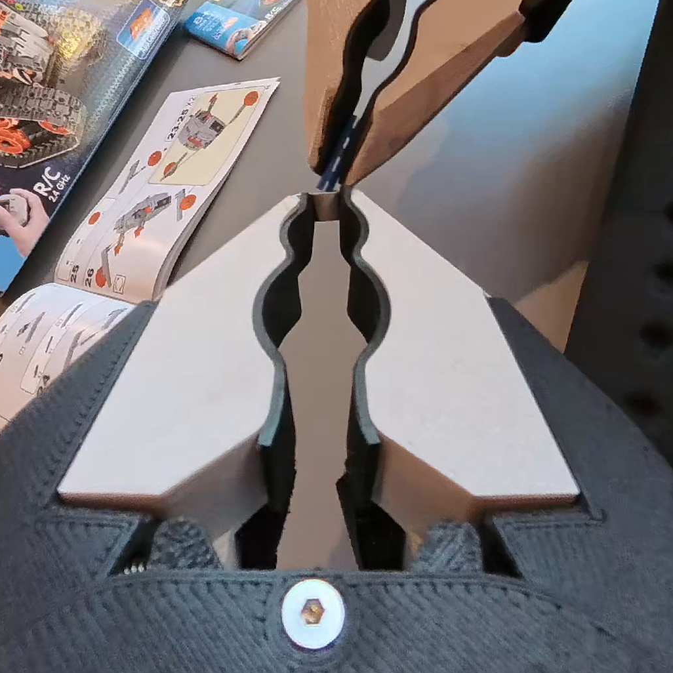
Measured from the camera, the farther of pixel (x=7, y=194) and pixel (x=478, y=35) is pixel (x=7, y=194).
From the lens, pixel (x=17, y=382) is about 32.0 cm away.
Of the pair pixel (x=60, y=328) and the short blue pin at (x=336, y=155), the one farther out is pixel (x=60, y=328).
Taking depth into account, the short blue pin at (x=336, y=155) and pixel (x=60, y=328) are 24.5 cm apart.
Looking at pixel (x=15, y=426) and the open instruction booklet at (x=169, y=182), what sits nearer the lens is pixel (x=15, y=426).
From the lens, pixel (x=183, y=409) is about 7.8 cm away.
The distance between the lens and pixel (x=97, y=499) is 6.8 cm.
